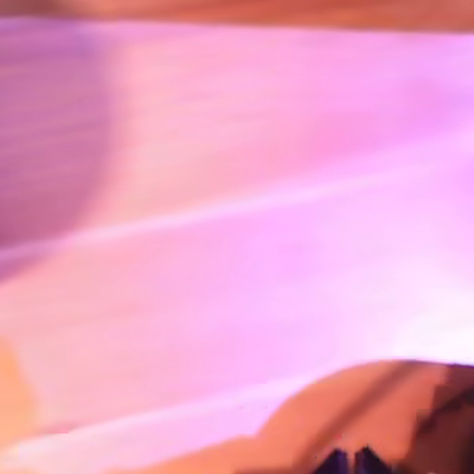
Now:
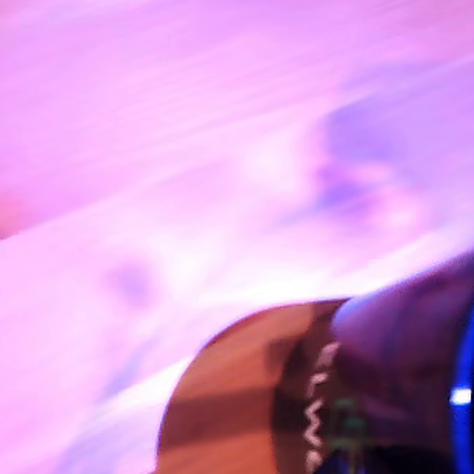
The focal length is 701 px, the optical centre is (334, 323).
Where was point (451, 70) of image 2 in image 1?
out of view
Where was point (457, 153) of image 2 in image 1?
out of view
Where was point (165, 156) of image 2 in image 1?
out of view
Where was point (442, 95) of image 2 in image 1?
out of view
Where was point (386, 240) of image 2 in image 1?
out of view
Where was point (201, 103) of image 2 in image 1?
out of view
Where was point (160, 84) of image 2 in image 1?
out of view
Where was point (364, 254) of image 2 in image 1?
out of view
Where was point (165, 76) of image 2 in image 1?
out of view
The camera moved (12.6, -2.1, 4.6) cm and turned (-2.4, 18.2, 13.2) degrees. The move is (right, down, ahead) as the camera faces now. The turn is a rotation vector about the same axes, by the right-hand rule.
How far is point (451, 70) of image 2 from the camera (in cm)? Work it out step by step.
Match in image 1: out of view, so can't triangulate
Estimated depth ≈ 23.6 cm
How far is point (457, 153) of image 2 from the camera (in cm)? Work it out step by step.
Match in image 1: out of view, so can't triangulate
Estimated depth ≈ 23.3 cm
